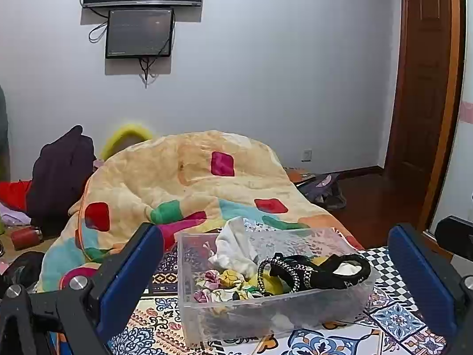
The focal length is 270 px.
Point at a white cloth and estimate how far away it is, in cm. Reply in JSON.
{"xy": [235, 254], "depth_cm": 36.1}
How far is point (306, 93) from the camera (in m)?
2.00
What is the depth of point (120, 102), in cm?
144.5
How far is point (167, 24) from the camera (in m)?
1.37
